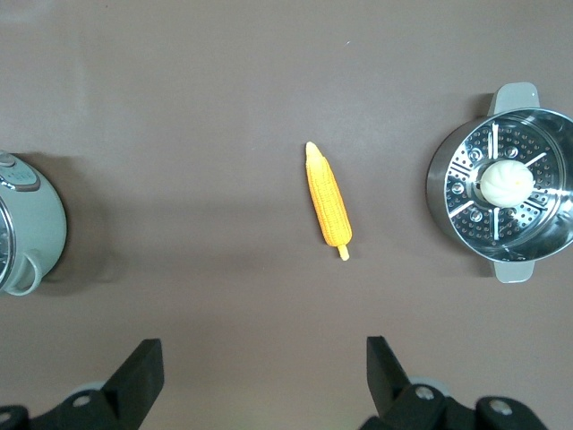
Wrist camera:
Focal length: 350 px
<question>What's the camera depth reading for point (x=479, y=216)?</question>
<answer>59.8 cm</answer>
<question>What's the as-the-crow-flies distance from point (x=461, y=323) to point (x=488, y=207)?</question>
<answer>21.8 cm</answer>
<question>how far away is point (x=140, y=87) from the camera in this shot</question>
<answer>59.0 cm</answer>
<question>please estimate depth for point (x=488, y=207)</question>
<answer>59.4 cm</answer>
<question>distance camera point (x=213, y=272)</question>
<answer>63.5 cm</answer>
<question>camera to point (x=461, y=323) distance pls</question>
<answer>63.2 cm</answer>
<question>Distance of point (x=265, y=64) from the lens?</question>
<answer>57.7 cm</answer>
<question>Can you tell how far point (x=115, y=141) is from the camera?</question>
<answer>60.6 cm</answer>
